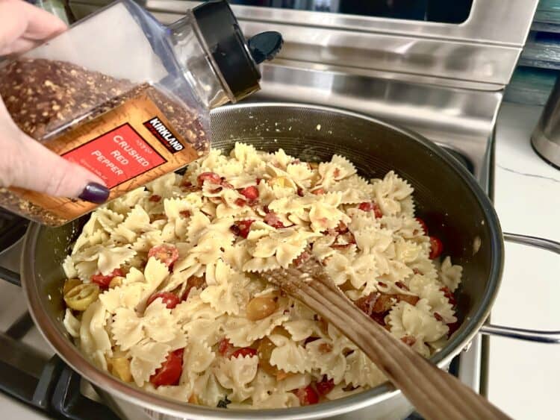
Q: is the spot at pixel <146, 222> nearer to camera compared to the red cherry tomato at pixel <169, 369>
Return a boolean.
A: False
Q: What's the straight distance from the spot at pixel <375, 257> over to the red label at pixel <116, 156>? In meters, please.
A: Approx. 0.205 meters
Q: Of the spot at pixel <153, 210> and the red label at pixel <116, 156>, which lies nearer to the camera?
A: The red label at pixel <116, 156>
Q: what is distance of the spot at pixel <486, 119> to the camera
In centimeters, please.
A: Approx. 57.5 centimeters
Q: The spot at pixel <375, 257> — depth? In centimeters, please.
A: Approx. 53.8 centimeters
